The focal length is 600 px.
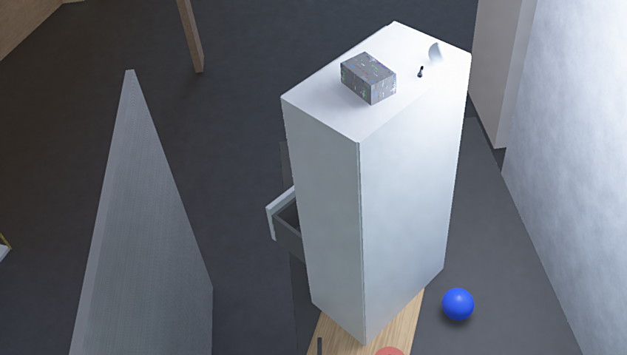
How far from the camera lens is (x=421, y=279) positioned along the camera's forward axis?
1297 mm

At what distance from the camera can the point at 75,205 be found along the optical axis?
2.55m

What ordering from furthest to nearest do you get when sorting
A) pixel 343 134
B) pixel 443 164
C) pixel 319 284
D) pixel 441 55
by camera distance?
1. pixel 319 284
2. pixel 443 164
3. pixel 441 55
4. pixel 343 134

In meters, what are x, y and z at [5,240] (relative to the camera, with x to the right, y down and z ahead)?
(-1.228, 0.252, 2.373)

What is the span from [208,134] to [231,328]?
3.418 ft

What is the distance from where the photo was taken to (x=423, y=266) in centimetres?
126.3

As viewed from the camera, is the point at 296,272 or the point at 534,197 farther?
the point at 534,197

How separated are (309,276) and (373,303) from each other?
0.16 m

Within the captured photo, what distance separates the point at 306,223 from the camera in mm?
1109

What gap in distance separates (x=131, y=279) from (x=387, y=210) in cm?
59.5

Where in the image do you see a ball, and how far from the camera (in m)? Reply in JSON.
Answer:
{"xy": [458, 304], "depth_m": 1.230}

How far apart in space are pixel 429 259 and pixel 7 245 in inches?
73.14

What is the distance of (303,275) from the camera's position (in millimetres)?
1384

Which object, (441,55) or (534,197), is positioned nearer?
(441,55)

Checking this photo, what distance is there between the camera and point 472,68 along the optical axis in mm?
2733

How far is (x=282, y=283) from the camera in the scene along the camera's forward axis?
86.29 inches

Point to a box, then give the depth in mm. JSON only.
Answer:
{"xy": [368, 78], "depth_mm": 867}

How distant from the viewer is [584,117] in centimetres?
131.0

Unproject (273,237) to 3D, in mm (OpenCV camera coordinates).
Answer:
(-88, 130, 1300)
